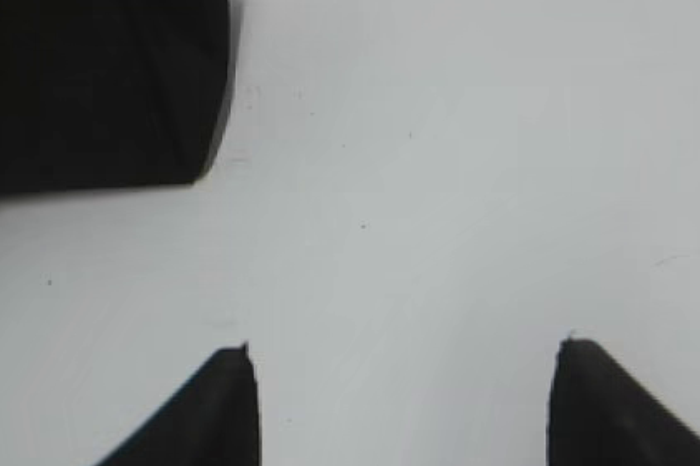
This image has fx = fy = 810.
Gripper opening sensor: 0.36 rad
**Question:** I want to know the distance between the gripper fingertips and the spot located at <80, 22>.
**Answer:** 29.7 centimetres

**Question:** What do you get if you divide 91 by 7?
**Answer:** Dividing 91 by 7 gives 13.

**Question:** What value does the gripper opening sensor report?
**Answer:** 0.36 rad

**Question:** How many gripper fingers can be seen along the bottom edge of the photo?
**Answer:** Two

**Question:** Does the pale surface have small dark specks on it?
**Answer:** Yes, a few small dark specks are scattered across it.

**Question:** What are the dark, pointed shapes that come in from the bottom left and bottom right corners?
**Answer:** They are the fingers of the gripper.

